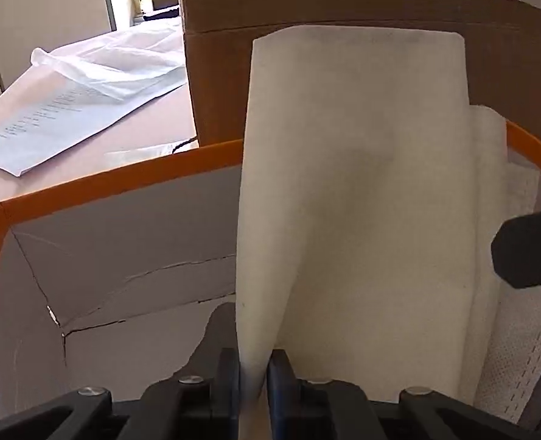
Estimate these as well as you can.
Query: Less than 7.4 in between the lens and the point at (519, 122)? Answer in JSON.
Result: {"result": false}
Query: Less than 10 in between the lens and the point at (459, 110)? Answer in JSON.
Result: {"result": true}
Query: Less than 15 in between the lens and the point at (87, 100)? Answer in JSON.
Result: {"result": false}
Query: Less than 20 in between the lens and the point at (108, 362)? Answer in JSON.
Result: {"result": true}
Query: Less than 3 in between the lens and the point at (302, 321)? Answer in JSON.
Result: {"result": false}
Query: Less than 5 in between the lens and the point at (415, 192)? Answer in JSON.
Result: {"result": false}
